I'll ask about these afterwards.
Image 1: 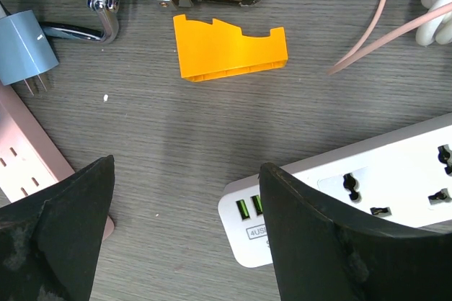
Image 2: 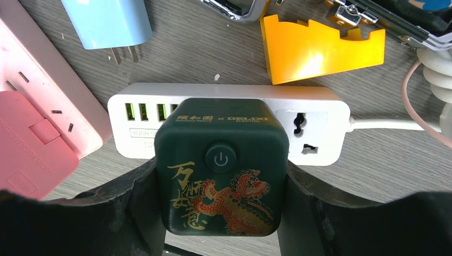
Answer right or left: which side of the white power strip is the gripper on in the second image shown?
left

